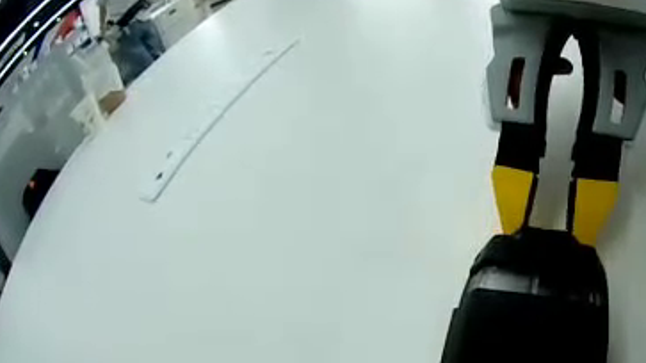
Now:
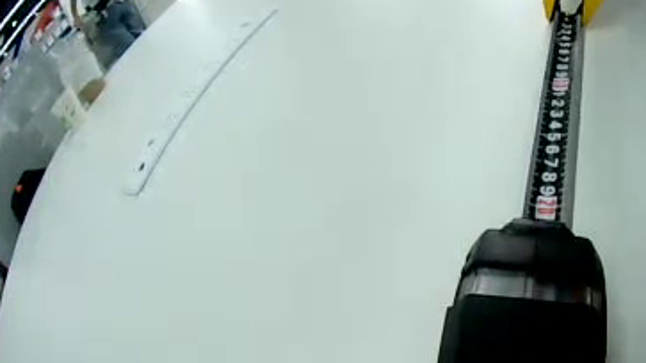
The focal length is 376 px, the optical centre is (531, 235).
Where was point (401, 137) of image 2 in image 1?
[414, 161]
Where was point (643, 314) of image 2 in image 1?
[644, 327]
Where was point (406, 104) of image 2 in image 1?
[419, 131]
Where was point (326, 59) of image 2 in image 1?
[344, 88]
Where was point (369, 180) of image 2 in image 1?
[382, 198]
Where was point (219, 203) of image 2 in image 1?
[234, 213]
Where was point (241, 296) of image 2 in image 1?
[249, 299]
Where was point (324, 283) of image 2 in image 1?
[333, 291]
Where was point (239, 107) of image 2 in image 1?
[258, 127]
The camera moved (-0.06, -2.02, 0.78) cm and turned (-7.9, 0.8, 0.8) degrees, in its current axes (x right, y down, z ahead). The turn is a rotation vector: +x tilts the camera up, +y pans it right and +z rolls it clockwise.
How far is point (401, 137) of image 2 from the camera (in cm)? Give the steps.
Same point in image 1: (414, 161)
Lens distortion: too large to triangulate
Depth ≈ 24.0 cm
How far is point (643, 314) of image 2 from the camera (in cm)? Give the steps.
Same point in image 1: (644, 327)
Lens distortion: small
Corrected for the turn = (644, 327) rotated by (7.9, -0.8, -0.8) degrees = (637, 272)
Parallax in y = 272 - 314 = -42 px
Pixels from centre = 272 - 235 = 37 px
Depth = (focal length · move down - pixels from centre · move ahead) / parallax = (376 · (-2.02) - 37 · 0.78) / (-42) = (-759.52 - 28.86) / (-42) = -788.38 / (-42) = 18.8 cm
